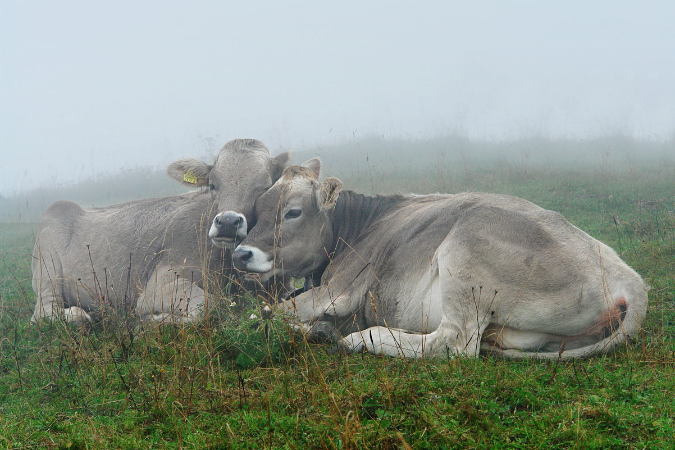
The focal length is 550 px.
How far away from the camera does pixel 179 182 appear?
785 centimetres

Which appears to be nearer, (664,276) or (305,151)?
(664,276)

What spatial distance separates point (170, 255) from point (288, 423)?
4250 millimetres

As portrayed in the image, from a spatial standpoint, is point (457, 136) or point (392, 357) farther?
point (457, 136)

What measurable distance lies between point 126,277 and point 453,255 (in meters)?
4.39

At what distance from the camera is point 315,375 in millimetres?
3668

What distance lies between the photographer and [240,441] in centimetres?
290

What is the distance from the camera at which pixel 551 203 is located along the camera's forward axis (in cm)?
1119

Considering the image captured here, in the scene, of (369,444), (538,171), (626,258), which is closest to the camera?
(369,444)

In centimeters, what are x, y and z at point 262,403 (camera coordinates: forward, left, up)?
(334, 46, -109)

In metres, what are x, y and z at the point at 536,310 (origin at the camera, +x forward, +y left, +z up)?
(4.42, -1.61, -0.69)

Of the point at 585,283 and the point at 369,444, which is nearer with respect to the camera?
the point at 369,444

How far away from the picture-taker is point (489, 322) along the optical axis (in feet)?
14.7

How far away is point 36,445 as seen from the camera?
10.1ft

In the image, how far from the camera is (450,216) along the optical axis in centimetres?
528

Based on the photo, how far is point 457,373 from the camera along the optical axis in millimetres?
3551

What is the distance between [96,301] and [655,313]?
594 centimetres

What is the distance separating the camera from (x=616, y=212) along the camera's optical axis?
1011 centimetres

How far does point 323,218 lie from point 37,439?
3.92 meters

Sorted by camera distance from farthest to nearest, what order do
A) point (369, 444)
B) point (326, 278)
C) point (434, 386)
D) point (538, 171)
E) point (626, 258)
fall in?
1. point (538, 171)
2. point (626, 258)
3. point (326, 278)
4. point (434, 386)
5. point (369, 444)

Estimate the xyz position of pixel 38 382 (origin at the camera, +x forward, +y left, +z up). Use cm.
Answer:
(426, 233, -123)

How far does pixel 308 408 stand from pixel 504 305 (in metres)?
2.05

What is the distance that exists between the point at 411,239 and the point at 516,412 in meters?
2.57
